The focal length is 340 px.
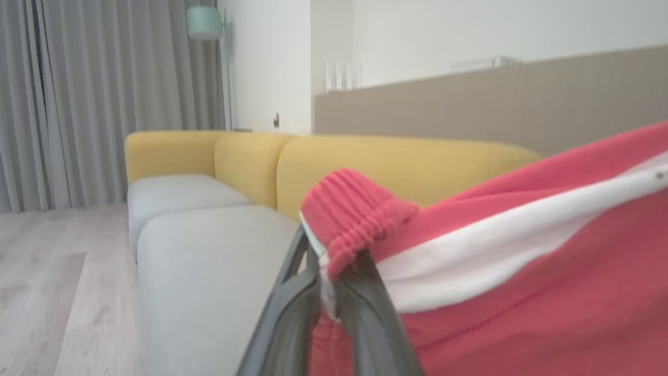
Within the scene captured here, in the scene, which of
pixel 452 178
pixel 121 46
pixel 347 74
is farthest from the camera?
pixel 121 46

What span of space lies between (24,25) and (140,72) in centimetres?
87.6

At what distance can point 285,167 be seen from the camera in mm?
1549

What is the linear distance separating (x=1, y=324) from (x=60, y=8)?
2.70 meters

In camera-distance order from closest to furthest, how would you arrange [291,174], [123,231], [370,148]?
[370,148]
[291,174]
[123,231]

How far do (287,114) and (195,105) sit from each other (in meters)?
1.63

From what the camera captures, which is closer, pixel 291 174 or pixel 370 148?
pixel 370 148

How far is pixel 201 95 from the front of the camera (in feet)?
11.04

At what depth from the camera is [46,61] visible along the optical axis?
2.69m

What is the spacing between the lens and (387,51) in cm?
176.0

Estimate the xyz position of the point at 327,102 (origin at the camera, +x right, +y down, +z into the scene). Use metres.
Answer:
(-0.037, -0.445, 1.796)

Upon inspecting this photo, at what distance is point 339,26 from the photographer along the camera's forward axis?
6.338 ft

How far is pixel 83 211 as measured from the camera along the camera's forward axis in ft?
8.86

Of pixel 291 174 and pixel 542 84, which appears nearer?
pixel 542 84

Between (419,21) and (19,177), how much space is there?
3.25 meters

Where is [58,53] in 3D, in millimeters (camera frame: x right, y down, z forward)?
(-2265, -1114, 2733)

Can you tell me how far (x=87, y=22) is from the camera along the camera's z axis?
110.84 inches

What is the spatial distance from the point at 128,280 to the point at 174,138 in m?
1.26

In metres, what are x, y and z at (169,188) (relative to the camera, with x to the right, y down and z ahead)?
(-0.931, 0.005, 1.916)

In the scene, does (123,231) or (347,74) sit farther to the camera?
(123,231)

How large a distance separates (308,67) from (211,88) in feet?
6.20

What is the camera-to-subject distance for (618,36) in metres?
0.96

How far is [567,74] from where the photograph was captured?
2.753 ft
